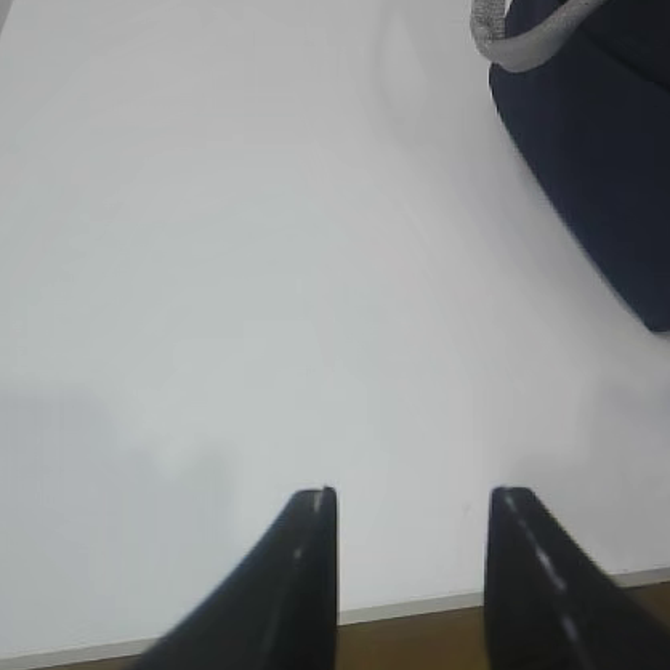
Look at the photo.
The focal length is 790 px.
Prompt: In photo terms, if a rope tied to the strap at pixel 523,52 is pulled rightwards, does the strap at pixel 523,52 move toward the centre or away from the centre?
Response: Away from the centre.

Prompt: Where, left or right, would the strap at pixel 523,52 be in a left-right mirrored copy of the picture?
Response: Left.

